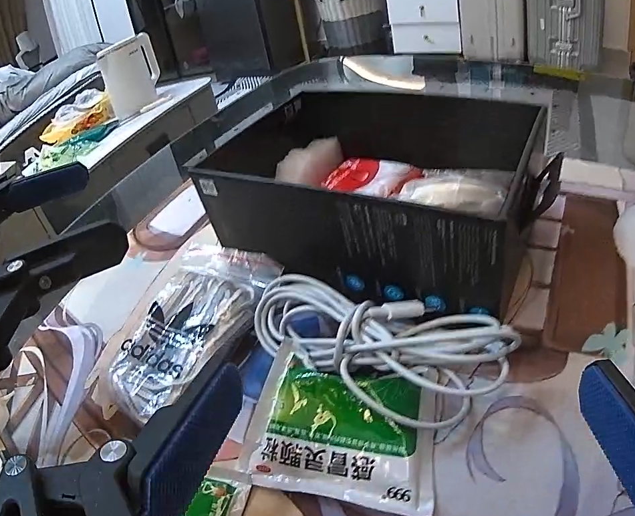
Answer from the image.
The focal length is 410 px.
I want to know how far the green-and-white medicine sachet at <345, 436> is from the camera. Its depth is about 15.5 cm.
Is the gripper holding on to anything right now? No, nothing
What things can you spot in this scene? Black box, coiled white cable, green-and-white sachets, clear plastic bag, white kettle, bed, suitcase
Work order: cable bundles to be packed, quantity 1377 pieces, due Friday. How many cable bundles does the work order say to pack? 1377 pieces
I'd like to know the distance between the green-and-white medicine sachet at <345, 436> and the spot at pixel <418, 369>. Straight line: 4.1 cm.
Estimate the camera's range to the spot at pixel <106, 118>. That's 116.2 cm.
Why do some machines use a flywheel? A flywheel stores rotational energy and helps keep the machine's speed steady.
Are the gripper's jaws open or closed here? The gripper at the front is open, with its blue-padded fingers spread wide apart.
